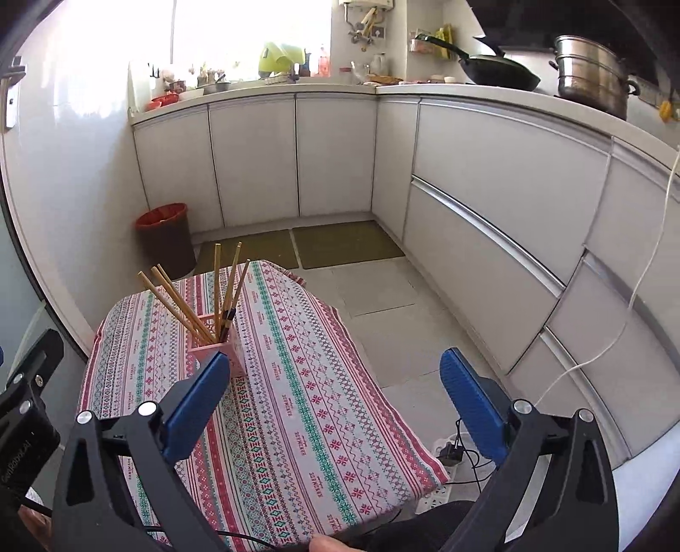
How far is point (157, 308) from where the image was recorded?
1.773 ft

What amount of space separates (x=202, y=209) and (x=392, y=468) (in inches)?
51.36

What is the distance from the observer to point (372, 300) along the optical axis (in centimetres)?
97.0

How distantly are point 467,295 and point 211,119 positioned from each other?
4.095 feet

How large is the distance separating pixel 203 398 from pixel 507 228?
2.265 feet

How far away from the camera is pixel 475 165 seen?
0.601 m

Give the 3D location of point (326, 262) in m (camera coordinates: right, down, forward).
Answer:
(-0.041, -0.082, 1.172)

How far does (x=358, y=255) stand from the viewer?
1.218 m

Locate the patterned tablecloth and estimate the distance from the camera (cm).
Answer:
(298,404), 38.7 cm

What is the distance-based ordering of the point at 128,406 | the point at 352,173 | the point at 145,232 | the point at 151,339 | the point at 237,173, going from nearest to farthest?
the point at 128,406 < the point at 151,339 < the point at 145,232 < the point at 237,173 < the point at 352,173

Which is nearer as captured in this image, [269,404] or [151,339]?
[269,404]

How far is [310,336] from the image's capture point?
1.653 feet

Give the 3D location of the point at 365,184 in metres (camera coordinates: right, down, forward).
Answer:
(0.157, -0.510, 1.322)

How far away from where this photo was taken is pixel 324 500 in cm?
26.1

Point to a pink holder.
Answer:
[217, 346]

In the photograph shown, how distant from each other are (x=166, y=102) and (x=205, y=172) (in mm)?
463

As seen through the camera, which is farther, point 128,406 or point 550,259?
point 550,259

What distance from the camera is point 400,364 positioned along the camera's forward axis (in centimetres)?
74.6

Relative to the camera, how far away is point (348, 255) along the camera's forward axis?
121.7 centimetres
